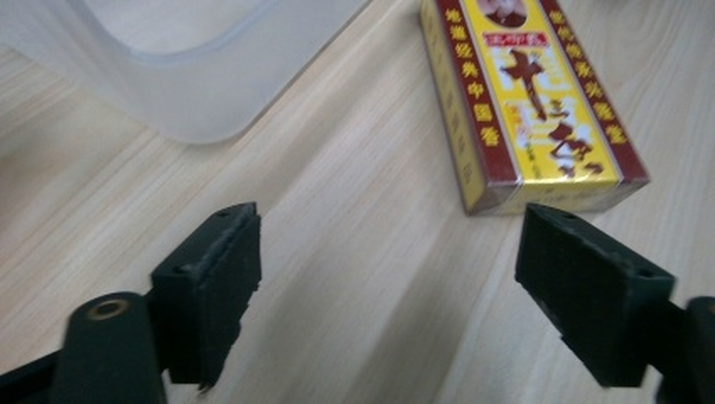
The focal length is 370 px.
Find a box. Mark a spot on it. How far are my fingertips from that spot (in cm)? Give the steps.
Where the fingertips would meet: pixel (388, 226), depth ≈ 11.4 cm
Box: pixel (542, 147), depth ≈ 12.7 cm
Ahead = object depth - fingertip depth = 12.7 - 11.4 = 1.3 cm
Right of the fingertips ≈ 5.5 cm
Down from the fingertips ≈ -2.7 cm
Straight-line distance = sqrt(ahead^2 + right^2 + down^2) = sqrt(1.3^2 + 5.5^2 + (-2.7)^2) = 6.3 cm
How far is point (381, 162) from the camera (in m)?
0.15
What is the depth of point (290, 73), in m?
0.15
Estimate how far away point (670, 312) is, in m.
0.06
